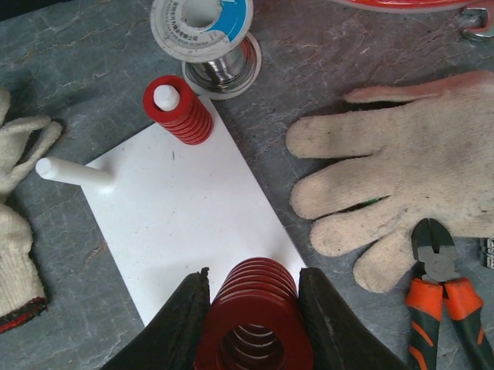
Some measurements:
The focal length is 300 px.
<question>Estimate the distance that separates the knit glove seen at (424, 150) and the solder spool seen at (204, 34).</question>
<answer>About 15.3 cm apart.</answer>
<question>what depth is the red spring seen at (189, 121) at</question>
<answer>18.0 cm, roughly.</answer>
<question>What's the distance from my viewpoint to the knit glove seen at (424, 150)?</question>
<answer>The camera is 18.4 cm from the knit glove seen at (424, 150).</answer>
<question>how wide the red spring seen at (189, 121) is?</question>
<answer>About 2.6 cm, judging by the image.</answer>
